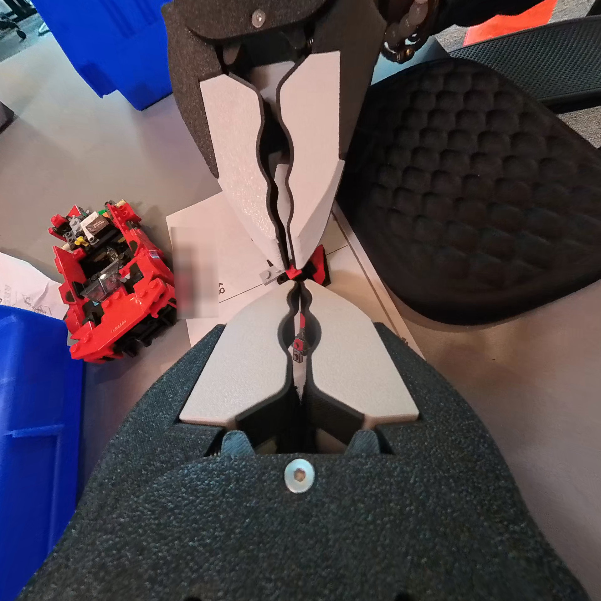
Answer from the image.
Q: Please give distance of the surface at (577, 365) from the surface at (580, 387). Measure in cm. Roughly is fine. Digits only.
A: 1
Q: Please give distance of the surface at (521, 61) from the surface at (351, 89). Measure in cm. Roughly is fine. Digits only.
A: 25
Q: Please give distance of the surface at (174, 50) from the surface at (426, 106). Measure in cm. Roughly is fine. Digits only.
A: 15
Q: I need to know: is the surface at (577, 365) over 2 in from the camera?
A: Yes
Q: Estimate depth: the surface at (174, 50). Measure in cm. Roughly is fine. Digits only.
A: 11
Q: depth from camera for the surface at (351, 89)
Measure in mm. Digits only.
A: 105
